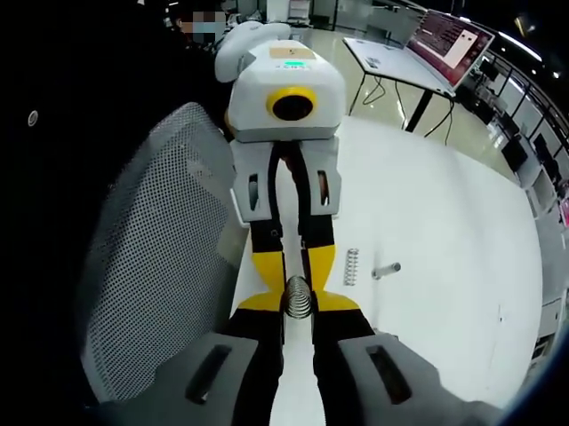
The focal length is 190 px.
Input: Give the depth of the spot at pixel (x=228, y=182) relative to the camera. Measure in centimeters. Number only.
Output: 24.6
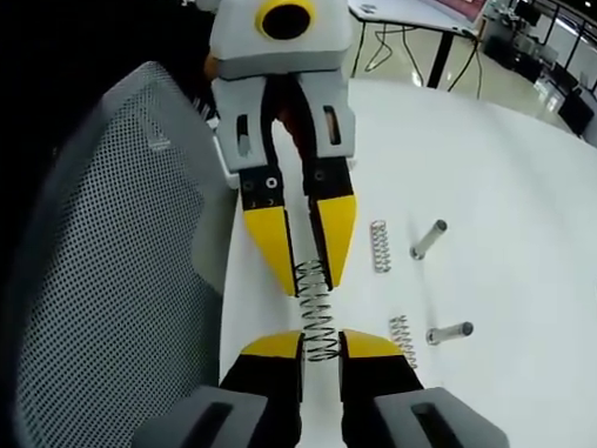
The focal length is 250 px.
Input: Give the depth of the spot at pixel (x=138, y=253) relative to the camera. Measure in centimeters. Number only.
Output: 16.9
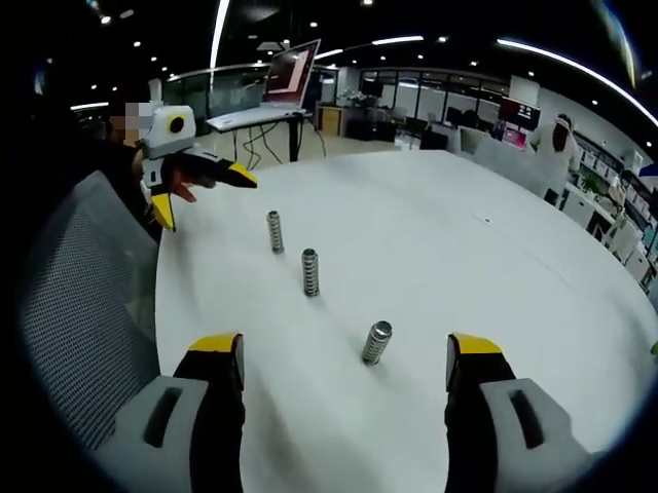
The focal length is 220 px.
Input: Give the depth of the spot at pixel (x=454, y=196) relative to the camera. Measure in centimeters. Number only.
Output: 48.8
